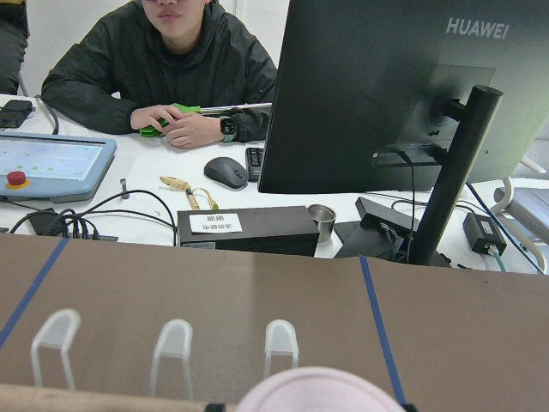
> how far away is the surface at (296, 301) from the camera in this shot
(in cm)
Approximately 48.1 centimetres.
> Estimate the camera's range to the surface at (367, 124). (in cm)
The depth is 57.5 centimetres.
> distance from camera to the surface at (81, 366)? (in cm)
Depth: 37.7 centimetres.
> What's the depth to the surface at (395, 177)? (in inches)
Maybe 25.9 inches.
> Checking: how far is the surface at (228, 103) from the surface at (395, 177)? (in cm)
~61.0 centimetres
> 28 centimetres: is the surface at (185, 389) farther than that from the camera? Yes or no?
yes
